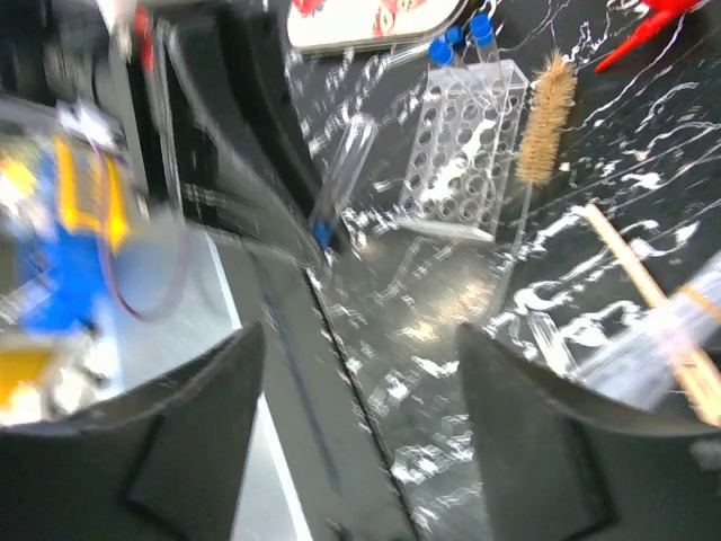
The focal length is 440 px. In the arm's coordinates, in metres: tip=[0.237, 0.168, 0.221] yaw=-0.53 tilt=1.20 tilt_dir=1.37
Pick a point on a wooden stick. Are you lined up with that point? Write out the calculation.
Wooden stick: at (696, 374)
Spot straight below the gripper: (556, 349)
Offset right in the picture ≈ 0.079 m
Offset up in the picture ≈ -0.018 m
Picture right, in the arm's axes = (cos(yaw), sin(yaw)) = (cos(-0.53), sin(-0.53)) = (0.863, -0.506)
Picture up, in the arm's axes = (-sin(yaw), cos(yaw)) = (0.506, 0.863)
Move = offset right × picture right + offset up × picture up = 0.079 × (0.863, -0.506) + (-0.018) × (0.506, 0.863) = (0.059, -0.056) m
Goal = tip + move = (0.237, 0.168) + (0.059, -0.056) = (0.296, 0.112) m
Length of the move = √(0.059² + (-0.056)²) = 0.081 m
Lined up (within 0.02 m)? 0.081 ≥ 0.02, so no
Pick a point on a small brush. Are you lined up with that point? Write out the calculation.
Small brush: at (552, 102)
Spot straight below the gripper: (556, 349)
Offset right in the picture ≈ 0.021 m
Offset up in the picture ≈ 0.176 m
Picture right, in the arm's axes = (cos(yaw), sin(yaw)) = (cos(-0.53), sin(-0.53)) = (0.863, -0.506)
Picture up, in the arm's axes = (-sin(yaw), cos(yaw)) = (0.506, 0.863)
Move = offset right × picture right + offset up × picture up = 0.021 × (0.863, -0.506) + 0.176 × (0.506, 0.863) = (0.107, 0.141) m
Goal = tip + move = (0.237, 0.168) + (0.107, 0.141) = (0.344, 0.309) m
Length of the move = √(0.107² + 0.141²) = 0.177 m
Lined up (within 0.02 m)? 0.177 ≥ 0.02, so no
